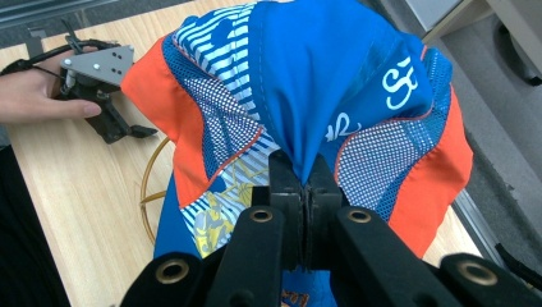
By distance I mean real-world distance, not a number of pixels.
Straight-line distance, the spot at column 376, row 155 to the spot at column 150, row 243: 366 mm.
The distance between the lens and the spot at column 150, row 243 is 391 mm.
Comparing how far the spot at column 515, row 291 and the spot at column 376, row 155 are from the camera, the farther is the spot at column 376, row 155.
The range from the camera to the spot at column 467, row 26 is 1554 mm.
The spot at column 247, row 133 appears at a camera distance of 118 mm.
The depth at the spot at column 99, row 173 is 401 mm.
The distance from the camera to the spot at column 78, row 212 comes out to 383 mm.
